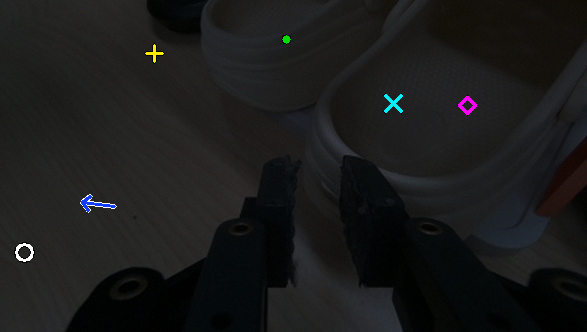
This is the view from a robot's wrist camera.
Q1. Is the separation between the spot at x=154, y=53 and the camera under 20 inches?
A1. Yes

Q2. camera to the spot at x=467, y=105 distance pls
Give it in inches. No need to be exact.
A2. About 6 inches from the camera.

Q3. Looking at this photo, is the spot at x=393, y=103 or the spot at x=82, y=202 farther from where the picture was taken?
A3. My answer is the spot at x=82, y=202.

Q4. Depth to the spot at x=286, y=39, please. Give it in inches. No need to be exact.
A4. 6 inches.

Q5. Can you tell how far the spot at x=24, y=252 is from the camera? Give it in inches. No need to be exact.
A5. That's 6 inches.

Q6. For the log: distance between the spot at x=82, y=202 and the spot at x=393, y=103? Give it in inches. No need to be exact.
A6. roughly 7 inches

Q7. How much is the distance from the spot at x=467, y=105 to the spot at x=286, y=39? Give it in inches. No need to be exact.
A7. It comes to 4 inches.

